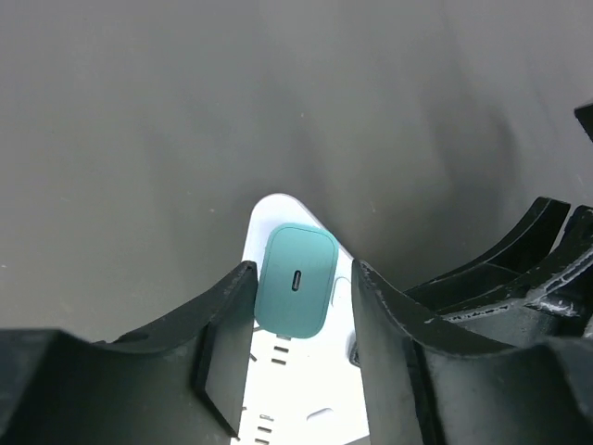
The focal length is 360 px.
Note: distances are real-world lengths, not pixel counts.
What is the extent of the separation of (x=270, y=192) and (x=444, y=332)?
147 mm

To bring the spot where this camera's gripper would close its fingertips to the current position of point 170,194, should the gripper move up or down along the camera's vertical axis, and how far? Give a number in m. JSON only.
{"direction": "up", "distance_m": 0.035}

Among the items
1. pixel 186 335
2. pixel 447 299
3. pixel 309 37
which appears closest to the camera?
pixel 186 335

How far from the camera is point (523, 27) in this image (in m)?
0.233

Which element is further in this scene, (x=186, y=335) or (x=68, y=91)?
(x=68, y=91)

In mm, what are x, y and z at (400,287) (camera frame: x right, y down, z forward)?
(62, 41, 227)

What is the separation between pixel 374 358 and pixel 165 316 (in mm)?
58

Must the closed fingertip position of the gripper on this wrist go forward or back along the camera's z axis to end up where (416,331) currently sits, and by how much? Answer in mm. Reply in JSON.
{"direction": "back", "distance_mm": 70}

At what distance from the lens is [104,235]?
0.197 meters

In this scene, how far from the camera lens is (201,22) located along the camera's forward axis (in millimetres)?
200

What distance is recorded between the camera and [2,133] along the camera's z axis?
0.186 m

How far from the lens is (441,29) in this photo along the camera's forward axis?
224 millimetres

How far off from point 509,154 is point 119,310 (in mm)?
258

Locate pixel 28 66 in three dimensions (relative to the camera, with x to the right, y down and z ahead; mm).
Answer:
(-142, -82, 187)

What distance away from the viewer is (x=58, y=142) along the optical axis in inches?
7.51

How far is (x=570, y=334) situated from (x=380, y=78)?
16.3 centimetres

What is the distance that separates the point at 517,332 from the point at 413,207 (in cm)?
9.8

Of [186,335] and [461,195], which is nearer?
[186,335]

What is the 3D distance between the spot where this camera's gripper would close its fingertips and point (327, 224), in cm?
7.2

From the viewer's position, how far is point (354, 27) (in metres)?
0.214

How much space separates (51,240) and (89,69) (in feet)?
0.309

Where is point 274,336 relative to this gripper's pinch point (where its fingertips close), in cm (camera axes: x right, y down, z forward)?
(-1.4, 3.6, 2.7)

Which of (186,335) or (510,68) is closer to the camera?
(186,335)

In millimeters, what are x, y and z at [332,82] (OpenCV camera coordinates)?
(18, -83, 214)

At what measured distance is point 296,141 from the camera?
0.212 m

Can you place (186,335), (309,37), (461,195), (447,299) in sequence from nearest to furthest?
(186,335) < (447,299) < (309,37) < (461,195)

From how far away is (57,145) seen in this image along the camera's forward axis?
0.191 meters
